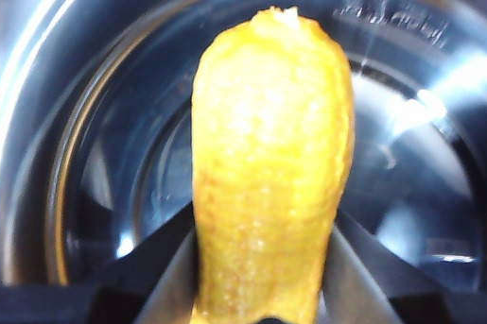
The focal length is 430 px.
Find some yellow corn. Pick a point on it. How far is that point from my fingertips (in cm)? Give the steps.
Where the fingertips would meet: pixel (269, 229), depth ≈ 12.3 cm
Yellow corn: pixel (272, 176), depth ≈ 9.1 cm
Ahead = object depth - fingertip depth = 9.1 - 12.3 = -3.2 cm
Right of the fingertips ≈ 0.1 cm
Down from the fingertips ≈ -1.9 cm
Straight-line distance = sqrt(ahead^2 + right^2 + down^2) = sqrt((-3.2)^2 + 0.1^2 + (-1.9)^2) = 3.7 cm
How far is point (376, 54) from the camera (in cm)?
16.3
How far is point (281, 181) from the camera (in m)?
0.092
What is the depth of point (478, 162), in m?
0.168
